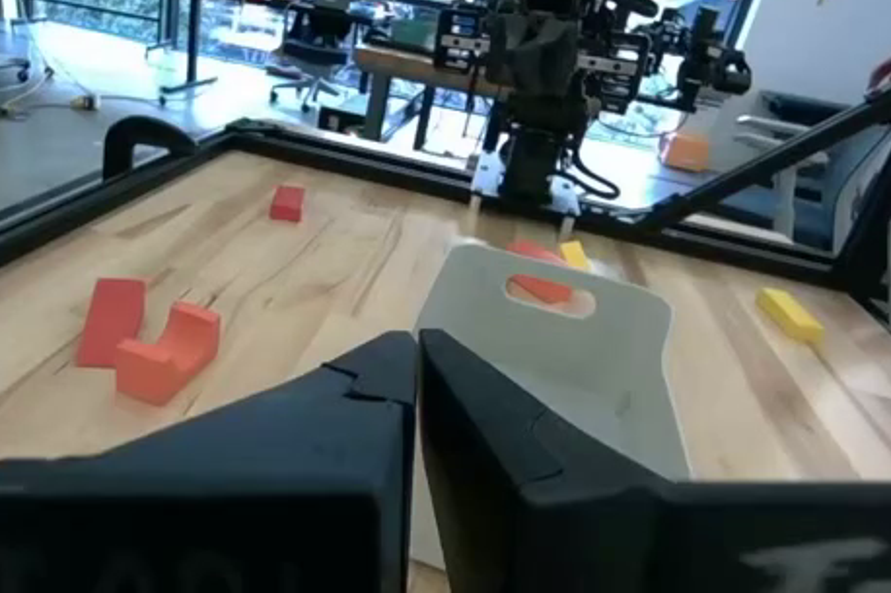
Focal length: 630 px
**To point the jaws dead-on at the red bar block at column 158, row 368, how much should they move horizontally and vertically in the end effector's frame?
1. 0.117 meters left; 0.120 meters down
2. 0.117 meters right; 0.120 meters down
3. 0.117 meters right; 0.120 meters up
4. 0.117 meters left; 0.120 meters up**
1.

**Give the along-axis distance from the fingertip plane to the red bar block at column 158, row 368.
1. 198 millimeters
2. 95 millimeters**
1.

